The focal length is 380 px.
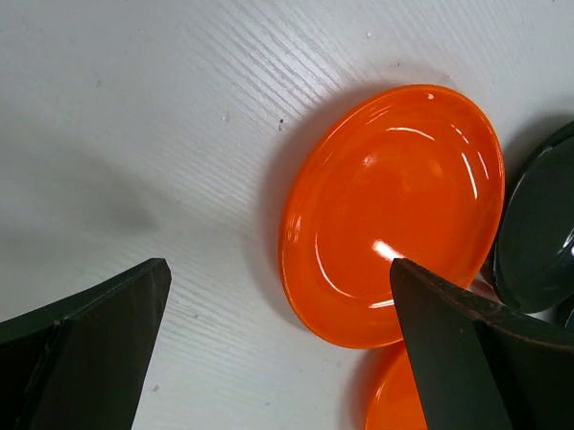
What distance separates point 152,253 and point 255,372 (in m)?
0.096

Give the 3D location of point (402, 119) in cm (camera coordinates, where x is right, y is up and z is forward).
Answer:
(5.9, 4.8, 19.1)

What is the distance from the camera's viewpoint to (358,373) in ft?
0.824

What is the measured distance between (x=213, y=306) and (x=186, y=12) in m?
0.132

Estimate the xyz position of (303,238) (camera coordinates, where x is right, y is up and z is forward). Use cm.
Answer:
(0.8, -1.2, 18.8)

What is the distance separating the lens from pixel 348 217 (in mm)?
202

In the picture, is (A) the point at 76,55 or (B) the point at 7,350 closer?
(B) the point at 7,350

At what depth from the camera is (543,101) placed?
0.799 ft

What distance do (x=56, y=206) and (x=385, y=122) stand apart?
151mm

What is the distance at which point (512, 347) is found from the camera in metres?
0.068

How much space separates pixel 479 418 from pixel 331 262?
129 mm

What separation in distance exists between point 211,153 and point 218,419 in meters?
0.154

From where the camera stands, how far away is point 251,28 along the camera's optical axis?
0.158 meters

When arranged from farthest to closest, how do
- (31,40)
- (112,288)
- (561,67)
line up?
(561,67) > (31,40) > (112,288)

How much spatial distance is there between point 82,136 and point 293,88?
91mm

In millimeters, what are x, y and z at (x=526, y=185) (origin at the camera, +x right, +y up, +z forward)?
(158, 19, 244)

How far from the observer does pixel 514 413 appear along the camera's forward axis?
6.8 centimetres

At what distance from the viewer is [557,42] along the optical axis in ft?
0.762

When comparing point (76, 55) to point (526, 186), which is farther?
point (526, 186)

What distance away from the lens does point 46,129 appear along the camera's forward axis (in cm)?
14.0

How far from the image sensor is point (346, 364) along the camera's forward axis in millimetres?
243

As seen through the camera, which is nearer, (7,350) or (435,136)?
(7,350)

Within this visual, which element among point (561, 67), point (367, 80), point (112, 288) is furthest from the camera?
point (561, 67)
